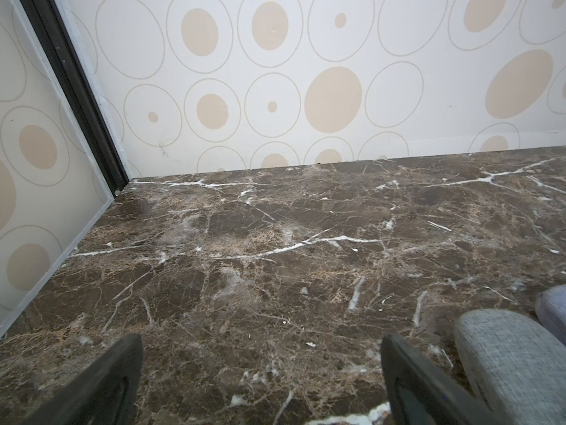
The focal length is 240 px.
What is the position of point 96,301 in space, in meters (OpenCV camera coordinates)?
(-0.196, 0.087, 0.231)

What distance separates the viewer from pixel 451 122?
1.623ft

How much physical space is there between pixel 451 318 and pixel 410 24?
1.349 ft

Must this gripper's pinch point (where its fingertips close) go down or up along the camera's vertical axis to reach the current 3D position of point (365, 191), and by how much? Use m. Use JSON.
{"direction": "up", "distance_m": 0.081}

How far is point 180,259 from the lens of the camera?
0.275 m

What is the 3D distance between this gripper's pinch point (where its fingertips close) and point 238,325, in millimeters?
132

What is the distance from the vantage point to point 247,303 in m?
0.231

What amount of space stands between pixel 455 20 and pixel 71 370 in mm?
644

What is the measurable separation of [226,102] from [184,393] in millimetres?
404

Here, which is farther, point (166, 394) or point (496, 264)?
point (496, 264)

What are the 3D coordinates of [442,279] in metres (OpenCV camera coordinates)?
(0.157, 0.063, 0.255)

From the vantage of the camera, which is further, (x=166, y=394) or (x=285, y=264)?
(x=285, y=264)

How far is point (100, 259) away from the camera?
0.276 metres

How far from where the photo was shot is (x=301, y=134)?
47.3 centimetres

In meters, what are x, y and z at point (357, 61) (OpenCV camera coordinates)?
(0.124, -0.241, 0.418)

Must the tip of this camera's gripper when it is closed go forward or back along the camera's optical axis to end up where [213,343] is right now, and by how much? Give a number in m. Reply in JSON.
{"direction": "forward", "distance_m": 0.106}

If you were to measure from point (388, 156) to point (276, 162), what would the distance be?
232 millimetres

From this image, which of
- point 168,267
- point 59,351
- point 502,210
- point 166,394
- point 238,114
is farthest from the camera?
point 238,114

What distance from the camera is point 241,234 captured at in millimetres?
309

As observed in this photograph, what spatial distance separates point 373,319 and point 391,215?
15.8 cm

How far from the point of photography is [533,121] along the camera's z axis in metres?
0.511

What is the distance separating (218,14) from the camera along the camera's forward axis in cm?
35.8

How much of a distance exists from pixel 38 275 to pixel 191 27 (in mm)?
411

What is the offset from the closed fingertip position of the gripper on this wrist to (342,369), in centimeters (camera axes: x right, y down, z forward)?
(5.4, 6.2, 9.3)

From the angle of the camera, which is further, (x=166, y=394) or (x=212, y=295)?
(x=212, y=295)

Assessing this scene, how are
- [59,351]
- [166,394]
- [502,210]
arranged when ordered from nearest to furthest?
[166,394] < [59,351] < [502,210]

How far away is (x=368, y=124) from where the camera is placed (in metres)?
0.478
